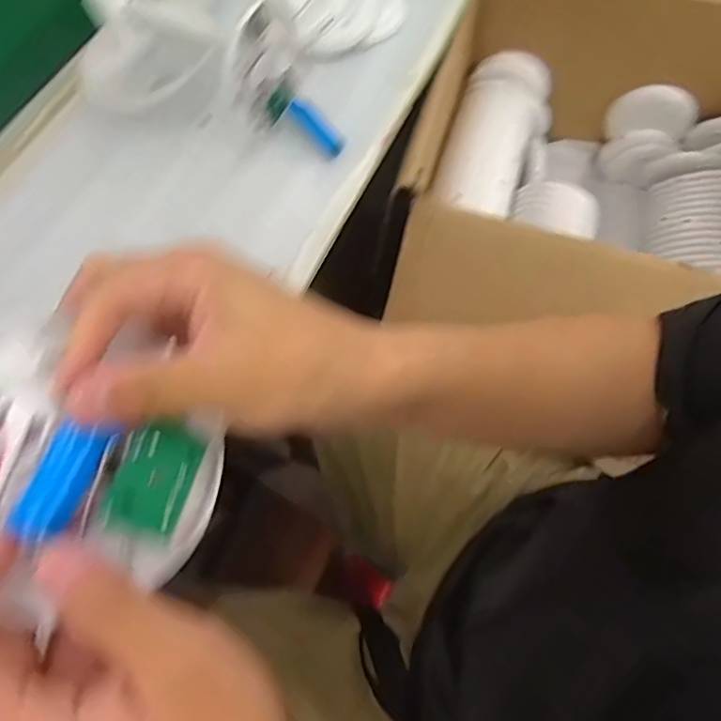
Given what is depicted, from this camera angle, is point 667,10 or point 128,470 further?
point 667,10

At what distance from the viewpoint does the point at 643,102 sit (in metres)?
0.759

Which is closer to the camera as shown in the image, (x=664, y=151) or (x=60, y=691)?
(x=60, y=691)

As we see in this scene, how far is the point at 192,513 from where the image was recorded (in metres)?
0.222

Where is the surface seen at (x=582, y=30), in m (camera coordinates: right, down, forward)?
(0.296, -0.439, 0.748)

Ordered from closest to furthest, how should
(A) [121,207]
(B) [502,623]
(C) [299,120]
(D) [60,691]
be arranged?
(D) [60,691]
(B) [502,623]
(C) [299,120]
(A) [121,207]

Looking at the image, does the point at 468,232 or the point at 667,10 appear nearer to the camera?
the point at 468,232

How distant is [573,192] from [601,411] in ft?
1.580

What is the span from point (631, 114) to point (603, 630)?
741mm

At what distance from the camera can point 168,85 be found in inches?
21.39

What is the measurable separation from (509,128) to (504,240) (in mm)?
309

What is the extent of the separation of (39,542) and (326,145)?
42.6 cm

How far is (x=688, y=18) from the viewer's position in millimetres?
675

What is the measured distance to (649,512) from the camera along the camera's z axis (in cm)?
28.3

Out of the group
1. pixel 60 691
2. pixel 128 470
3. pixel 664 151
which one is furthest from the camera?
pixel 664 151

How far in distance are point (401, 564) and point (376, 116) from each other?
459 millimetres

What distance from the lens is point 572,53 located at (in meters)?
0.784

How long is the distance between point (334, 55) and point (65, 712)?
1.884 ft

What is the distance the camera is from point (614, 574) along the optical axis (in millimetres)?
284

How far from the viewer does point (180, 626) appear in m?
0.184

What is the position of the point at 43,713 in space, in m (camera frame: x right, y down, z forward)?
(-0.090, 0.100, 0.160)

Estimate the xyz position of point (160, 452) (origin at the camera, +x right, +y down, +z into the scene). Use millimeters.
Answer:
(-79, 36, 222)

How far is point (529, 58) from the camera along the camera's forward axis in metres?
0.763
